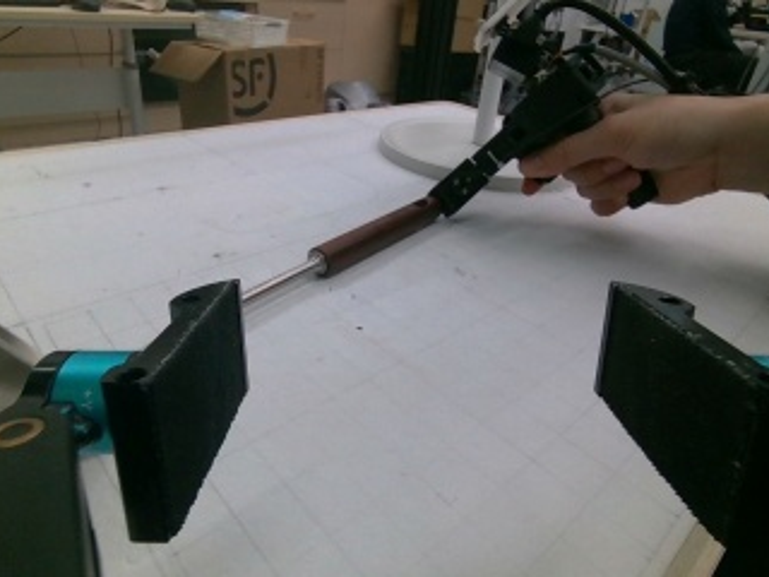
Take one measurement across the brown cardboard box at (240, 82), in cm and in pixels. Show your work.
Physical span ≈ 55.1 cm
Edges: (179, 84), (323, 81)
Apparent span = √((323 - 179)² + (84 - 81)²) = 144 px
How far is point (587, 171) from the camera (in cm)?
35.4
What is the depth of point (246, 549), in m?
0.159
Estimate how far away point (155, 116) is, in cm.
242.1
